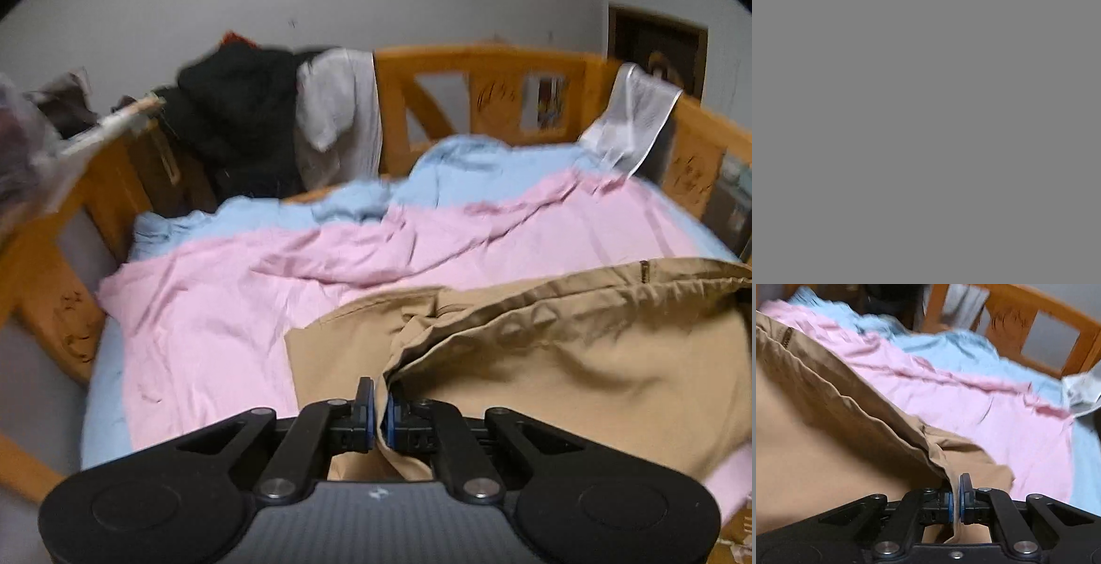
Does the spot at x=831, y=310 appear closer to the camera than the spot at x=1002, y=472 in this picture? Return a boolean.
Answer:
False
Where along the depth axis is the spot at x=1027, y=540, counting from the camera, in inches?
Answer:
The spot at x=1027, y=540 is at a depth of 2.2in.
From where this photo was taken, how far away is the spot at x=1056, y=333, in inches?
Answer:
The spot at x=1056, y=333 sits 26.4in from the camera.
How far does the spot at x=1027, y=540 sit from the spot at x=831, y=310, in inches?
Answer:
distance from the spot at x=831, y=310 to the spot at x=1027, y=540 is roughly 32.4in
